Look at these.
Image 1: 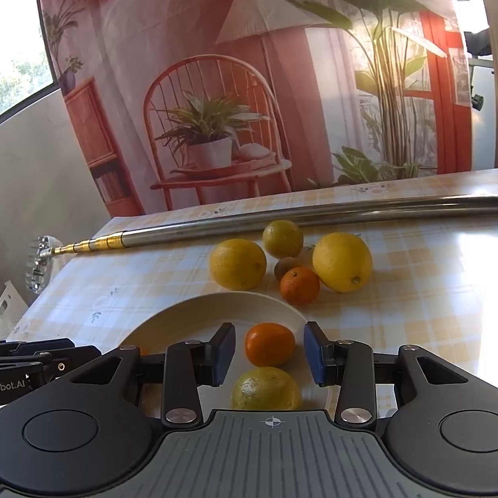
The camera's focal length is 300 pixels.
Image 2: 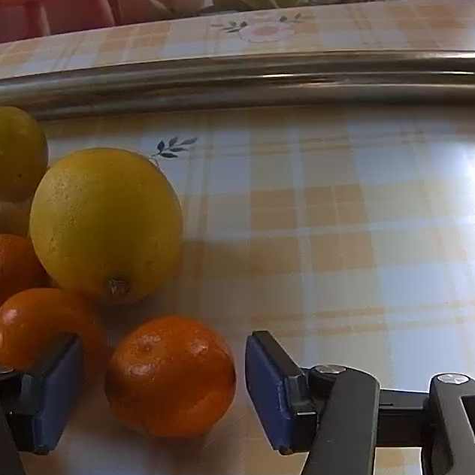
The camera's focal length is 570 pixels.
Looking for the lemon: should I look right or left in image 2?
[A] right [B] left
B
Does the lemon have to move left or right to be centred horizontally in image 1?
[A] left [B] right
A
